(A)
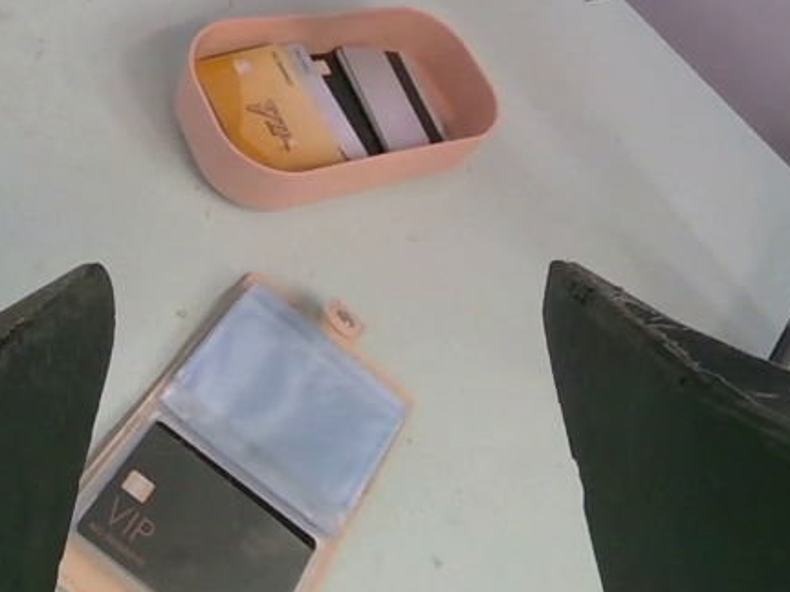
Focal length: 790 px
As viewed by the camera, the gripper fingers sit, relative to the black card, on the right.
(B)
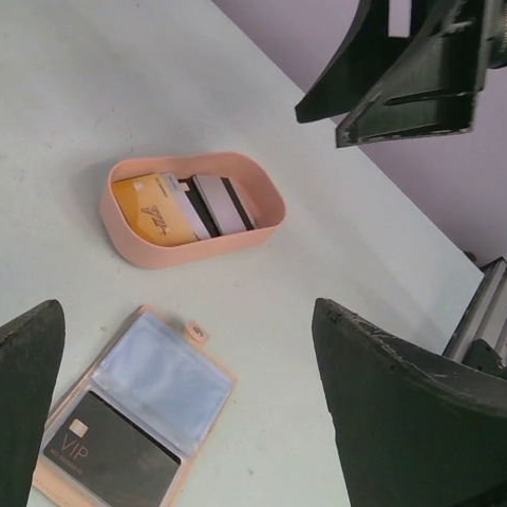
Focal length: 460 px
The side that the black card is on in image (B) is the left.
